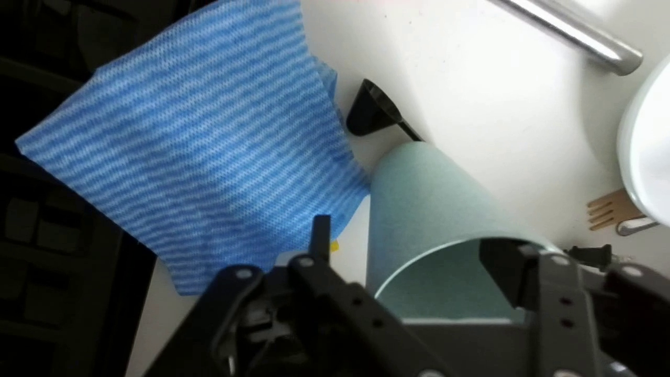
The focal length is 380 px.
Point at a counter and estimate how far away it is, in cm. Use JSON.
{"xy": [497, 131], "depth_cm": 27.4}
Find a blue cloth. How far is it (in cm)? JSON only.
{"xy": [209, 136], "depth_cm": 19.4}
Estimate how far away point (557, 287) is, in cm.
10.0
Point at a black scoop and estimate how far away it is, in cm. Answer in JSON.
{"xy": [370, 113], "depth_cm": 25.0}
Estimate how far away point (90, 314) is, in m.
0.242
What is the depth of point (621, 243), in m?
0.310
